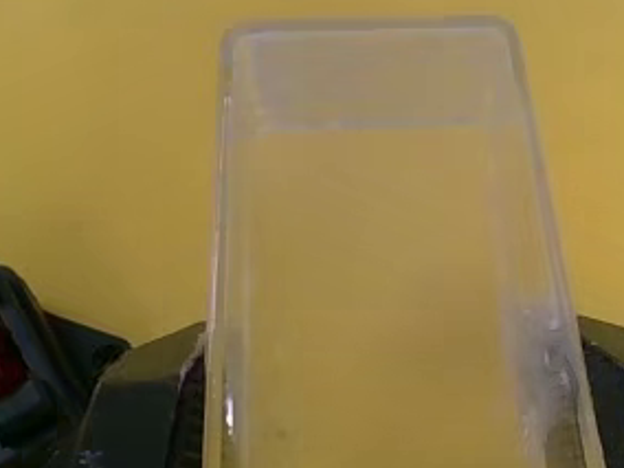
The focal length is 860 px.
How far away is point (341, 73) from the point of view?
0.109 m

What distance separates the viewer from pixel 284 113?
113mm

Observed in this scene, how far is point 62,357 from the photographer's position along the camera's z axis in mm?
125

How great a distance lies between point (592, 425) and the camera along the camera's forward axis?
3.13 inches

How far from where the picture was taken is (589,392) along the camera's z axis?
0.269 ft

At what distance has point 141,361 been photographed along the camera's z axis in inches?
3.28

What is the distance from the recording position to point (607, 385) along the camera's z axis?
0.080 metres

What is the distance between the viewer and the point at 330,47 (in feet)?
0.351

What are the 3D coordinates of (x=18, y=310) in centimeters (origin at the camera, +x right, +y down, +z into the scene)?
(-4.2, 1.1, 12.3)

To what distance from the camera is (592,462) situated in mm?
78
